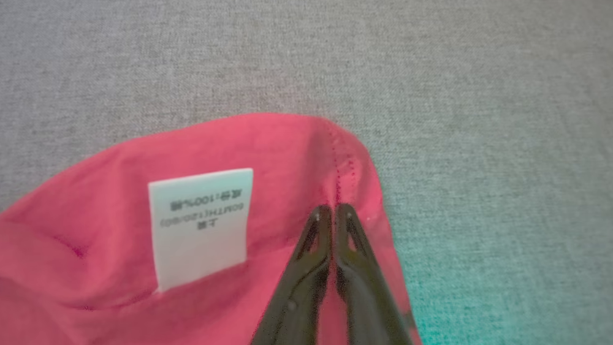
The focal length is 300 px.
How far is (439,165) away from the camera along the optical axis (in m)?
0.120

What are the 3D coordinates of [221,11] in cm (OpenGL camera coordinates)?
(-4.0, 7.7, -14.4)

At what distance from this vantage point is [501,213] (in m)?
0.114

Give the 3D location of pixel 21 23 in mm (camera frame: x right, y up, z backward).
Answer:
(-135, 70, -144)

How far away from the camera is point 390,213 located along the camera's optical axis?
113 millimetres

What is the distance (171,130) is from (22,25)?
3.87 inches

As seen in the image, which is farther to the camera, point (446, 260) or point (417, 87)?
point (417, 87)

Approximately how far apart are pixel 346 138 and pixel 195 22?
0.303ft

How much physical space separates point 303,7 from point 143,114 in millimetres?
88

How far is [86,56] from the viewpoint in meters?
0.137

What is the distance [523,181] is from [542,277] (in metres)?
0.037

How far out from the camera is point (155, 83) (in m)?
0.131

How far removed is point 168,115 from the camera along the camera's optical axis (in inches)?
4.97

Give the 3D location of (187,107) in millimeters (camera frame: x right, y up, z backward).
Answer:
(-49, 27, -127)

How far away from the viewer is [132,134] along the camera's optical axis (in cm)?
12.3

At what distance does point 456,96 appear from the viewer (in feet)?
0.425

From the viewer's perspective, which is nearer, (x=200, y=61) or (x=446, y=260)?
(x=446, y=260)

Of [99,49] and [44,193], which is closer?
[44,193]

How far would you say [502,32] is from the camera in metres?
0.141

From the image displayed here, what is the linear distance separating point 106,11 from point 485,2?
0.188m

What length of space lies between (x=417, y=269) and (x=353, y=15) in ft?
0.387
